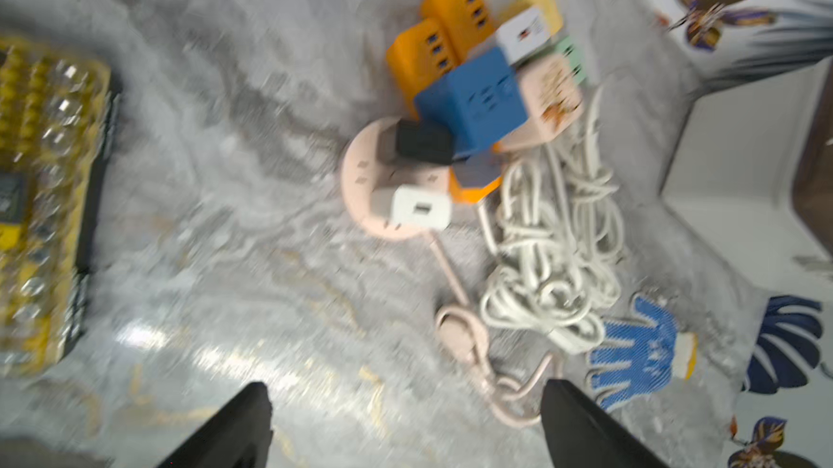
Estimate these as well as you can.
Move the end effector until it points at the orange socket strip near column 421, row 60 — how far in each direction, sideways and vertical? That's 1.1 centimetres right and 7.9 centimetres up.
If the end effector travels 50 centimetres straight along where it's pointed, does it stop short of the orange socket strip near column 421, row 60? no
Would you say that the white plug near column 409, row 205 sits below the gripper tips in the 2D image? No.
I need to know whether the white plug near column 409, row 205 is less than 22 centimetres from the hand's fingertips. yes
